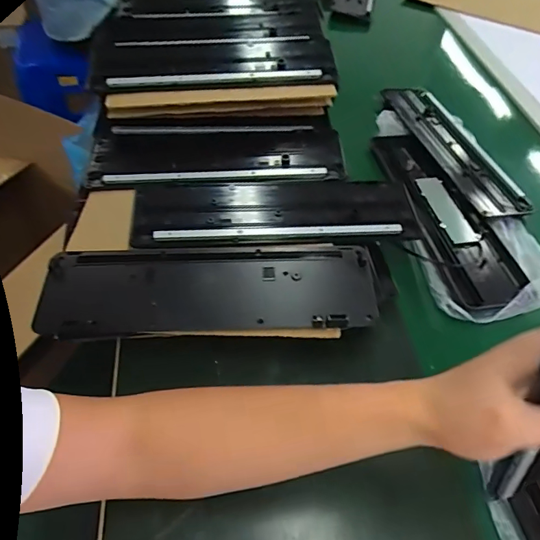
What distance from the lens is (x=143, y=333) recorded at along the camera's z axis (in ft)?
1.50

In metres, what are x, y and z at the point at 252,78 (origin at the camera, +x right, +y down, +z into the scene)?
(-0.024, -0.269, 0.617)

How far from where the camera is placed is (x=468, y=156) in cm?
74.1

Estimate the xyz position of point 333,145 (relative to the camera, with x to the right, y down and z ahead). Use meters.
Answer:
(0.092, -0.180, 0.634)

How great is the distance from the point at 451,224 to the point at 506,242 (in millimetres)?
82

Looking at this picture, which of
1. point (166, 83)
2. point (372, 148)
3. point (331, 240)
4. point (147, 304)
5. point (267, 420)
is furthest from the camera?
point (372, 148)

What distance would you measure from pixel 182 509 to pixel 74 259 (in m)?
0.29

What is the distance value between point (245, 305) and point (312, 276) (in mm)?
83

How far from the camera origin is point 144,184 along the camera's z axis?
591 millimetres

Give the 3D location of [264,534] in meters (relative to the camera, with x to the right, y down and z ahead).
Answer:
(-0.005, 0.229, 0.380)

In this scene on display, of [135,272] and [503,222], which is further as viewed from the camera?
[503,222]

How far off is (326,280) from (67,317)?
0.894 feet

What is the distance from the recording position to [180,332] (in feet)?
1.50

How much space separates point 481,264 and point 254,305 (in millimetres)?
342

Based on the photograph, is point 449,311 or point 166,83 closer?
point 449,311

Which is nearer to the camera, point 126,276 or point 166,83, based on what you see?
point 126,276

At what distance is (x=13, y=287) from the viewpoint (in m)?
0.97

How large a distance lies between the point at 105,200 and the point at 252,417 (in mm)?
376

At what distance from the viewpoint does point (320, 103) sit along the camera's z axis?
2.077ft

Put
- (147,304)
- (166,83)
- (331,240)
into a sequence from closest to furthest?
(147,304), (331,240), (166,83)

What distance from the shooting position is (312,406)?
1.076ft

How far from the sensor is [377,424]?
30.8 cm

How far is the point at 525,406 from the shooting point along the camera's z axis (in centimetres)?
25.2
